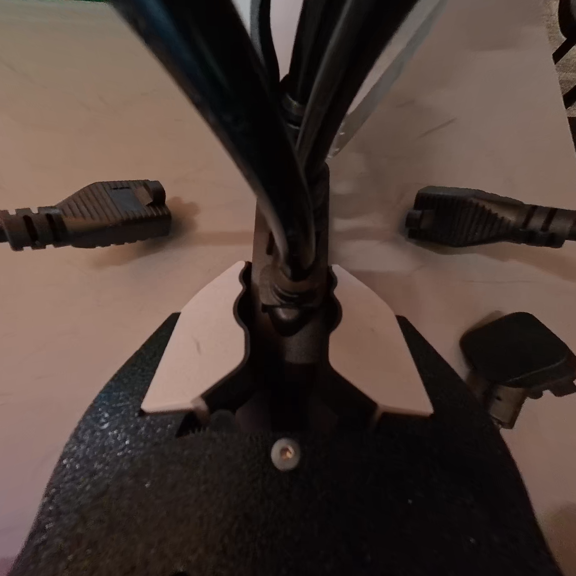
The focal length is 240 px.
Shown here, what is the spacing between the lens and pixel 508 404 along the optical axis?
0.364 feet

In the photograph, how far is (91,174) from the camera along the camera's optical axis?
0.520 feet

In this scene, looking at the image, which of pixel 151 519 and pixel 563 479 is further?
pixel 563 479

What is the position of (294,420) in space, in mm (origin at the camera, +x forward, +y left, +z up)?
(109, -3, -60)

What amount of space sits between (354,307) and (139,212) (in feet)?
0.38

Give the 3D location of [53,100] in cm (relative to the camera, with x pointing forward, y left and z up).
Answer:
(16.9, 16.5, 13.2)

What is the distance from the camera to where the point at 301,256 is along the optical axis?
0.225 ft

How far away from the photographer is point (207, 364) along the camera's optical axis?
0.236ft

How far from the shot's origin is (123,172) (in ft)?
0.52

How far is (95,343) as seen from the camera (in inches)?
5.39

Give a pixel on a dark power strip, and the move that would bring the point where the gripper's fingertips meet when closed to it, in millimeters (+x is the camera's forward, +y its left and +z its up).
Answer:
[260, 230], offset (-18, 14, 19)

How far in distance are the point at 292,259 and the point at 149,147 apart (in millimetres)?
158

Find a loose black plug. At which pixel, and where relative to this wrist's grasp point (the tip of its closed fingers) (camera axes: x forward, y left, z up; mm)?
(514, 352), offset (-32, -105, -40)

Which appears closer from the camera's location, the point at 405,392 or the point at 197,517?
the point at 197,517

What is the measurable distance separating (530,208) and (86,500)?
176 mm

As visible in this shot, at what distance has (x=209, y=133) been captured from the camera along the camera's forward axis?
0.17m

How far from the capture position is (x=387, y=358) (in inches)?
2.93

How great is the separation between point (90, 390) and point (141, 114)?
18.1 centimetres

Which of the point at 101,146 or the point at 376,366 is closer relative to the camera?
the point at 376,366
